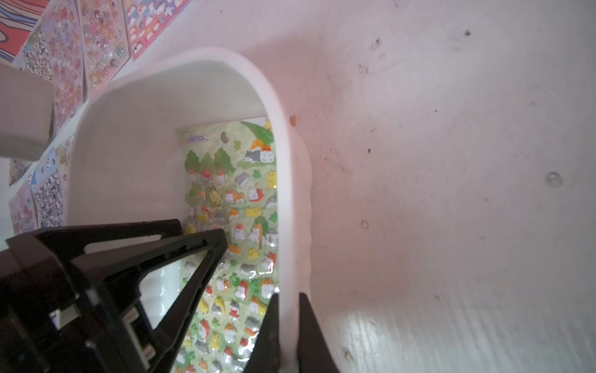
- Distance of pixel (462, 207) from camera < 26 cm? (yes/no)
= yes
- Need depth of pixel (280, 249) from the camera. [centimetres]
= 7.7
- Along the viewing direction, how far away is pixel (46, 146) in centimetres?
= 32.7
